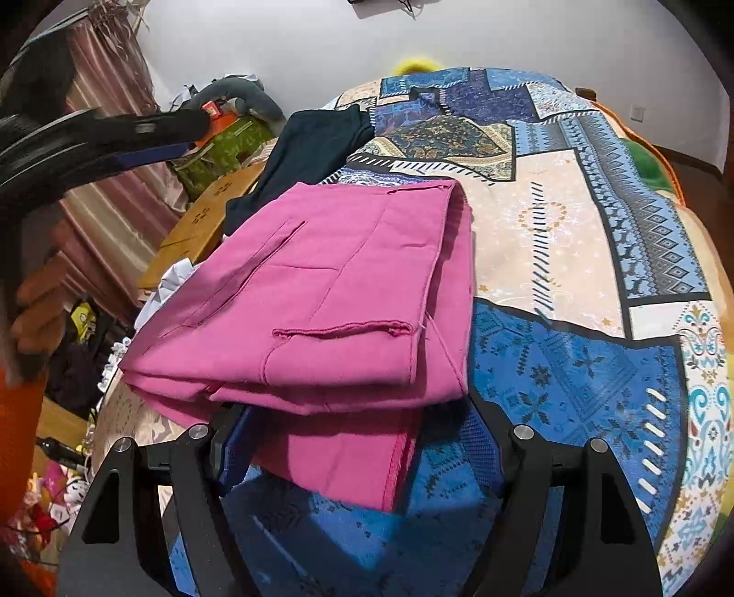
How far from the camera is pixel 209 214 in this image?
0.73 metres

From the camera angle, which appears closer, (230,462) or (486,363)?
(230,462)

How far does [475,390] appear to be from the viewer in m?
0.09

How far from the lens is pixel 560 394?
114mm

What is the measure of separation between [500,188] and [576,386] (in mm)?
254

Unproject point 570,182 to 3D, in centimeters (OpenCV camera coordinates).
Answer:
(24.2, -14.0, 23.5)

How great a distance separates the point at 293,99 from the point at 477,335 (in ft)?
6.00

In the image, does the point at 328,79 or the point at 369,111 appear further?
the point at 328,79

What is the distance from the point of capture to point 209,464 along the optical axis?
0.203 feet

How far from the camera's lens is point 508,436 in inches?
2.72

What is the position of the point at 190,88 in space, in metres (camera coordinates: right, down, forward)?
(-1.157, -1.481, 1.262)

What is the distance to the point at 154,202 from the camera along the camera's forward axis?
4.522ft

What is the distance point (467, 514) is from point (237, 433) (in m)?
0.09

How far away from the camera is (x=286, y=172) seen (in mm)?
470

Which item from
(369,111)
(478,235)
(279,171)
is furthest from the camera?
(369,111)

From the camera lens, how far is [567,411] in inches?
4.23

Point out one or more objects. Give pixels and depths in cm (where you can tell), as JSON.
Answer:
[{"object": "patchwork bedspread", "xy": [573, 256], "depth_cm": 17.7}, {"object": "pink pants", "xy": [330, 294]}]

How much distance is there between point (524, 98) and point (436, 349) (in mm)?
596
